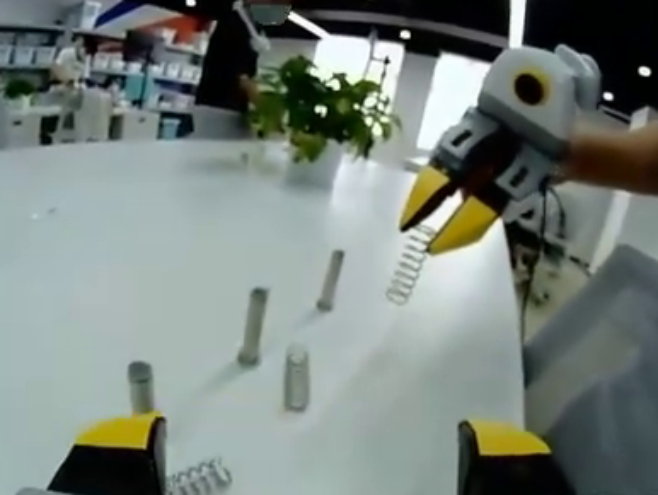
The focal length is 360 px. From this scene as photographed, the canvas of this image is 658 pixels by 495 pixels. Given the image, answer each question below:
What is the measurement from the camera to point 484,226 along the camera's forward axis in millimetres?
208

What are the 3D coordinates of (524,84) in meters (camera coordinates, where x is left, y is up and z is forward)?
(-0.135, 0.113, 0.206)

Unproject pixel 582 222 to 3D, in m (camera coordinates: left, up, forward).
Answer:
(-3.158, 0.322, 3.705)

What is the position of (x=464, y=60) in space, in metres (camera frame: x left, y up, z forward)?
(-1.925, 2.639, 4.375)

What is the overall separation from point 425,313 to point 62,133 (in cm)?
274.3

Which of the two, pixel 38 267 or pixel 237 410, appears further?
pixel 38 267

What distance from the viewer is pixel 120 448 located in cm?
7.6

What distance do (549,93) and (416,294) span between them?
0.29 m

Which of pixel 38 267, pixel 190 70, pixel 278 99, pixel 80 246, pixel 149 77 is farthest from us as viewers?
pixel 190 70

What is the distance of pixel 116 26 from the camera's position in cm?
345.5

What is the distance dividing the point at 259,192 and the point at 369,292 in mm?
426

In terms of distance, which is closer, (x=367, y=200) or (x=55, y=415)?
(x=55, y=415)

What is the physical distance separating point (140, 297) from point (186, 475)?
182 mm

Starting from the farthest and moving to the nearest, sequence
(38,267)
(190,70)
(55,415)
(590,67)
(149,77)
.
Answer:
(190,70) → (149,77) → (38,267) → (590,67) → (55,415)

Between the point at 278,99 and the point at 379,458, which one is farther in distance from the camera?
the point at 278,99

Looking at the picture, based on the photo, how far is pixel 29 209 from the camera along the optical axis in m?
0.39

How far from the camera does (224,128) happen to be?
148.8cm

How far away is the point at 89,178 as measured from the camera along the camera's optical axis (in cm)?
57.8

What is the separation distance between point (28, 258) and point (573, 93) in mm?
500

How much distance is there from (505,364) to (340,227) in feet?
1.23

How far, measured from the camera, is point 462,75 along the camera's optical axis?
4.43 m

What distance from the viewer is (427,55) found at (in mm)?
4567

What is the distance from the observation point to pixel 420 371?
0.928 feet
